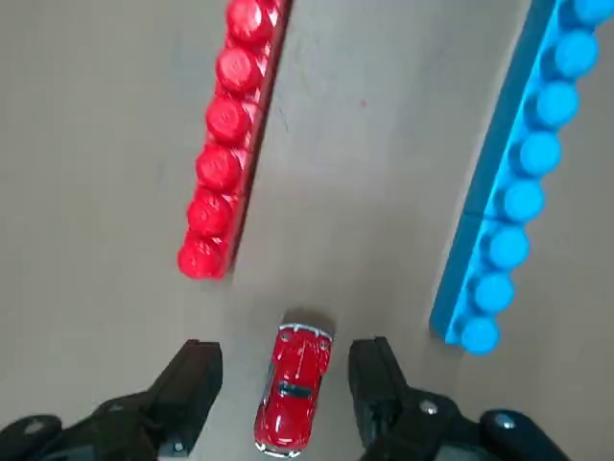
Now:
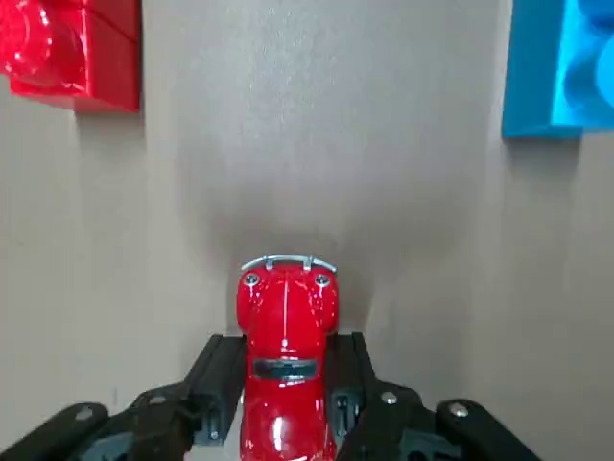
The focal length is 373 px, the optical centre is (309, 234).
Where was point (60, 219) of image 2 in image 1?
[171, 318]
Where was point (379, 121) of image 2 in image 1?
[361, 308]
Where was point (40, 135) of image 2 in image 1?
[172, 272]
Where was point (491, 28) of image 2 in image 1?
[431, 275]
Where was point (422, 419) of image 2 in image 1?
on the gripper
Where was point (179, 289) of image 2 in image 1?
[229, 370]
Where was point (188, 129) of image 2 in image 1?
[256, 288]
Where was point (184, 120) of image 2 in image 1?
[255, 283]
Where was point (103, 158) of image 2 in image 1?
[204, 292]
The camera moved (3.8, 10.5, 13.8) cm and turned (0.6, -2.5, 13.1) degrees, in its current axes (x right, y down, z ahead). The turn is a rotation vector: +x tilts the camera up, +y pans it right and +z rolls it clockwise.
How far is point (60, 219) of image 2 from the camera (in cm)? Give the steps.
Match in image 1: (171, 318)
Lens distortion: small
Without the rotation = (171, 318) rotated by (-0.6, 2.5, -13.1) degrees = (211, 348)
Parallax in x = 211 − 60 = 151 px
Pixels from centre = 211 − 309 = -98 px
Depth = (focal length × move right − pixels from centre × move ahead) ÷ parallax = (373 × 3.8 − (-98) × 13.8) ÷ 151 = (1417.4 − (-1352.4)) ÷ 151 = 2769.8 ÷ 151 = 18.3 cm
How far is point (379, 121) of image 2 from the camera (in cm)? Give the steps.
Match in image 1: (361, 308)
Lens distortion: small
Without the rotation = (361, 308) rotated by (-0.6, 2.5, -13.1) degrees = (394, 297)
Parallax in y = 297 − 121 = 176 px
Pixels from centre = 297 − 234 = 63 px
Depth = (focal length × move down − pixels from centre × move ahead) ÷ parallax = (373 × 10.5 − 63 × 13.8) ÷ 176 = (3916.5 − 869.4) ÷ 176 = 3047.1 ÷ 176 = 17.3 cm
